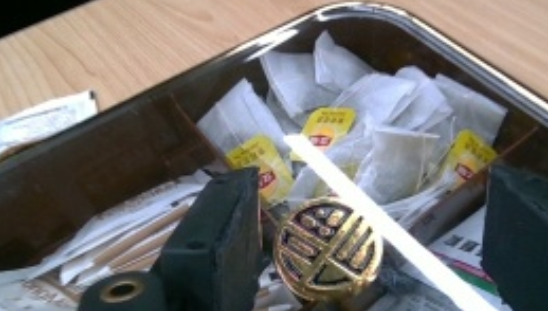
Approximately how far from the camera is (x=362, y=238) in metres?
0.136

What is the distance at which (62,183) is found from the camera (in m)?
0.221

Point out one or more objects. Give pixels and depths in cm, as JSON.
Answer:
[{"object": "round gold emblem knob", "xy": [326, 250], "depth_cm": 13.5}]

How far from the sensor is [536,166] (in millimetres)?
201

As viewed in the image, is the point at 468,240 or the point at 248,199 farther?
the point at 468,240

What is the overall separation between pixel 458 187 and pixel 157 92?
0.143 meters

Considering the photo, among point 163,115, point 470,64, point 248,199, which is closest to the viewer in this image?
point 248,199

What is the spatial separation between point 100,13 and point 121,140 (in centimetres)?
20.0

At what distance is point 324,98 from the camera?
23.5 centimetres

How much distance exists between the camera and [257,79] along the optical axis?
9.53 inches

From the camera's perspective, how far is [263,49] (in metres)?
0.241

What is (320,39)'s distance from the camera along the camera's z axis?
25.6cm

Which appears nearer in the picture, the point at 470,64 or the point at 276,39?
the point at 470,64

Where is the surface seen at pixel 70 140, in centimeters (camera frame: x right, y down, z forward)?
(-8.7, -0.6, 21.2)

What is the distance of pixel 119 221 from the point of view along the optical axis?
0.209 metres

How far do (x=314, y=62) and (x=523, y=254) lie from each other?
7.24 inches

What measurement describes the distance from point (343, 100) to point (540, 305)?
0.162 m

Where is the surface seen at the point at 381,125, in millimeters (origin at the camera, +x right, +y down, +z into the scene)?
(49, -13, 203)
